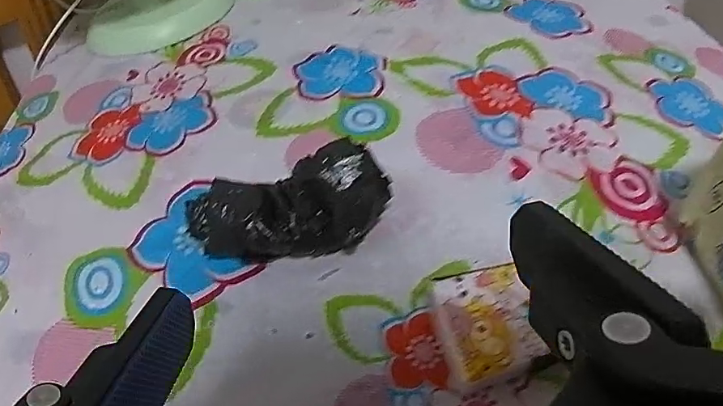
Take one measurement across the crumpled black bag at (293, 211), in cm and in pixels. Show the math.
Physical span ≈ 10.5 cm
Opposite edges: (197, 243), (391, 180)
Apparent span = sqrt((391 - 197)^2 + (243 - 180)^2) = 204 px
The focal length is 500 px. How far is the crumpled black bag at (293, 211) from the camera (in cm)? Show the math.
Distance from the camera = focal length * physical span / apparent span = 500 * 10.5 / 204 = 25.7 cm
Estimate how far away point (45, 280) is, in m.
0.244
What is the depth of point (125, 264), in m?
0.254
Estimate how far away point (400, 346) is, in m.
0.216
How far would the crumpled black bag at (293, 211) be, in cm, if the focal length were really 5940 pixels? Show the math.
Distance from the camera = focal length * physical span / apparent span = 5940 * 10.5 / 204 = 305.7 cm
